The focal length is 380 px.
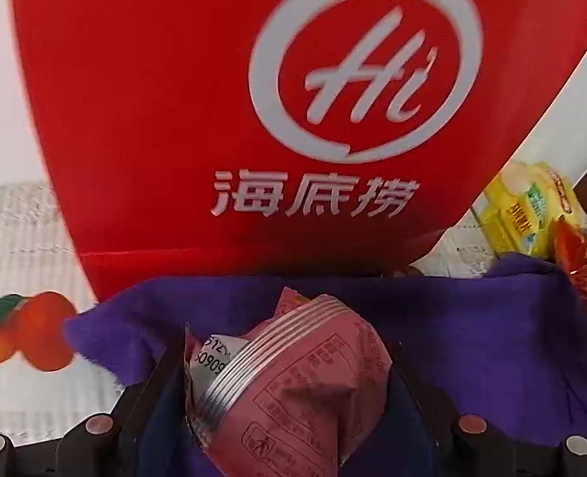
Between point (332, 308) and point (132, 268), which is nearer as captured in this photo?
point (332, 308)

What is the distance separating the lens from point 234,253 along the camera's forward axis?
7.52 inches

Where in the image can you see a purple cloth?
(479, 336)

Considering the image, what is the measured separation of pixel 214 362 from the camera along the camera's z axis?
0.09 m

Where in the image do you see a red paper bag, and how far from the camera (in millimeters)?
[292,5], 91 millimeters

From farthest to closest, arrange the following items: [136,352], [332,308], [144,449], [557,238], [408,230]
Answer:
[557,238]
[408,230]
[136,352]
[332,308]
[144,449]

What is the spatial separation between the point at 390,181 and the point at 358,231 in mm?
38

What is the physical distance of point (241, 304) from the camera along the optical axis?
19.1 cm

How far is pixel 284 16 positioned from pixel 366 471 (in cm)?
20.8

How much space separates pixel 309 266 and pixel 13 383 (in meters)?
0.18

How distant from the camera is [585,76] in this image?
0.32 meters

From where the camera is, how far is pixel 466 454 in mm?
62

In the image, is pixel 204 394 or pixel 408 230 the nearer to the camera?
pixel 204 394

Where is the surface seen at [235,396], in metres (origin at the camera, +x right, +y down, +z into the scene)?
(-0.014, 0.038, 0.086)

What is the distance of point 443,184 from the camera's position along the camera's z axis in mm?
181

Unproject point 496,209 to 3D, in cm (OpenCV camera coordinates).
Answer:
(18.5, -2.8, 31.4)

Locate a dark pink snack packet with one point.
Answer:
(292, 417)

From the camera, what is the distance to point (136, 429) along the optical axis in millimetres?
68

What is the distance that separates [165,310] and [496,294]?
219 mm

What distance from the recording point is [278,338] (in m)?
0.10
